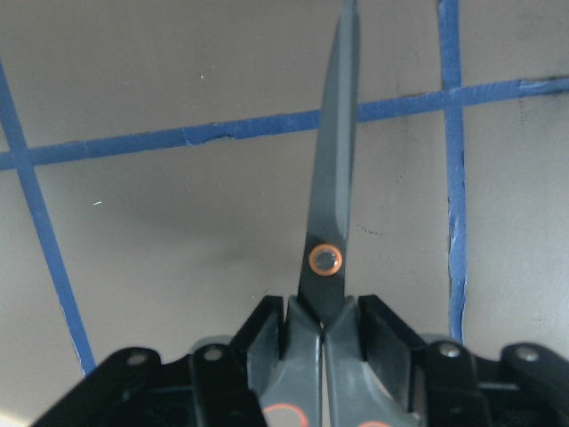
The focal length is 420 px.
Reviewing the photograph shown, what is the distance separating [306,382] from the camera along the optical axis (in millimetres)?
134

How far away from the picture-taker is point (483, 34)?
216 mm

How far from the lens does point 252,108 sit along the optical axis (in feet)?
0.737

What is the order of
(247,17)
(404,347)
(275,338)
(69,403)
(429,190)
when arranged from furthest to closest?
(429,190)
(247,17)
(275,338)
(404,347)
(69,403)

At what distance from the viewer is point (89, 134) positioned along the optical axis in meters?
0.227

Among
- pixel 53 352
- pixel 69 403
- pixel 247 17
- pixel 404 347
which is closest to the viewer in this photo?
pixel 69 403

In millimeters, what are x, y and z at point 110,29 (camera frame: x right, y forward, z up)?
(-93, 212, 94)

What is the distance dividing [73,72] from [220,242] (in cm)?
12.0

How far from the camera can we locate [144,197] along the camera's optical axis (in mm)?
238

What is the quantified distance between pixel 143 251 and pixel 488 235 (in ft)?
0.675

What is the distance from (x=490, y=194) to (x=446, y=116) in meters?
0.053

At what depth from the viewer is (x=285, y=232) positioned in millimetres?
245

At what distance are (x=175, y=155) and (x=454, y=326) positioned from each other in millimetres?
201

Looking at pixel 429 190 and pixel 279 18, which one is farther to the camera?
pixel 429 190

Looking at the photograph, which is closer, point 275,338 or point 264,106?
point 275,338

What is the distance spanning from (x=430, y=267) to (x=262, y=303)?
14.9 centimetres

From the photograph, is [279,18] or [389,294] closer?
[279,18]

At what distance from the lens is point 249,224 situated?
243 mm

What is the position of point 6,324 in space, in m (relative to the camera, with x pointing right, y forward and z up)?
(-0.179, 0.259, -0.070)

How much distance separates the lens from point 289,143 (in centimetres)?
23.0

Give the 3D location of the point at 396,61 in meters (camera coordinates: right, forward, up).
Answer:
(0.055, 0.219, 0.079)

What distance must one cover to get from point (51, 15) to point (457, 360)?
0.238 metres

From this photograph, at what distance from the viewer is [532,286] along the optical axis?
25.8 cm
